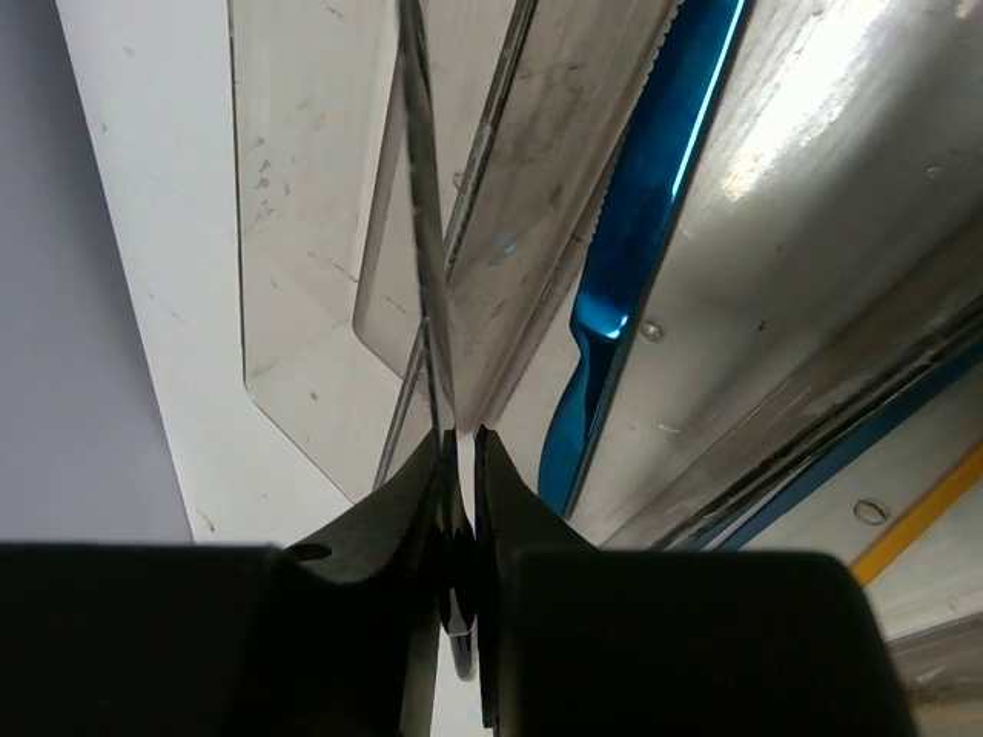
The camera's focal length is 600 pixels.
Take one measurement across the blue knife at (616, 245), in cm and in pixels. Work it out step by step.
True size ≈ 2.1 cm
Opposite edges: (591, 237), (659, 260)
Size in pixels = √((659 − 591)² + (260 − 237)²) = 72 px
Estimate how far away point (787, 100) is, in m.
0.129
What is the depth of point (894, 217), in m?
0.127
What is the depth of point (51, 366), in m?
0.497
